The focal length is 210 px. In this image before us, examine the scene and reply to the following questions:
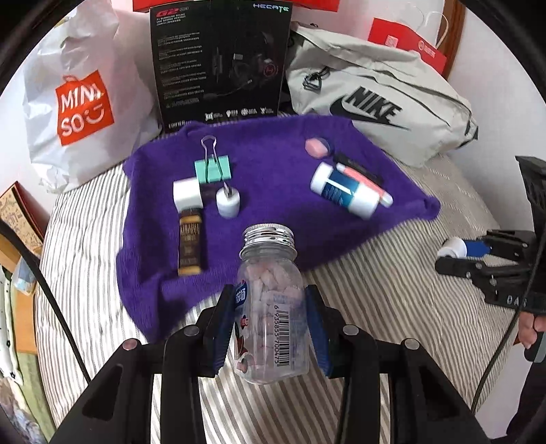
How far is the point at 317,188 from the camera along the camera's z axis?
231 millimetres

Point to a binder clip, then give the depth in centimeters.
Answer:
(213,168), 24.0 centimeters

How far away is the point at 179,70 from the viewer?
234 millimetres

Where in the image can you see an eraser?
[316,146]

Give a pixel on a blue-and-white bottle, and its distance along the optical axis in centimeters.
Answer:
(345, 191), 21.6 centimeters

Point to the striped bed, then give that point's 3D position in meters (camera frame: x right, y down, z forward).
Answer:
[393,307], at (0.124, 0.085, 0.177)

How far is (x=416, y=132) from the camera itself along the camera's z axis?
0.912 ft

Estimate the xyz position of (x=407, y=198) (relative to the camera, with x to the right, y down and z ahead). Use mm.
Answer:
(182, -35, 242)

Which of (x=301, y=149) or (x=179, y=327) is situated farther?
(x=301, y=149)

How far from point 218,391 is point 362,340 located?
0.13 m

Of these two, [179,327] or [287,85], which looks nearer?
[179,327]

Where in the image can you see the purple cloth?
(273, 211)

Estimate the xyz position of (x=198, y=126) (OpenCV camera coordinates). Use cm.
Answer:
(-10.6, -13.8, 26.7)

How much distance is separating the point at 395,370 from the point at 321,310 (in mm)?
45

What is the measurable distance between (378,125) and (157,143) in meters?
0.35

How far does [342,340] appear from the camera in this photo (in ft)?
0.23

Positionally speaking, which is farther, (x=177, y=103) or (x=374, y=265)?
(x=177, y=103)

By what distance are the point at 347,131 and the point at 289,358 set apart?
33.6cm

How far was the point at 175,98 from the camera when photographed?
0.27m

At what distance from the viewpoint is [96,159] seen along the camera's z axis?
0.714 ft

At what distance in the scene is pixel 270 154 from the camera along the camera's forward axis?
286 mm

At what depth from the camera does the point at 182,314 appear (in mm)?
155
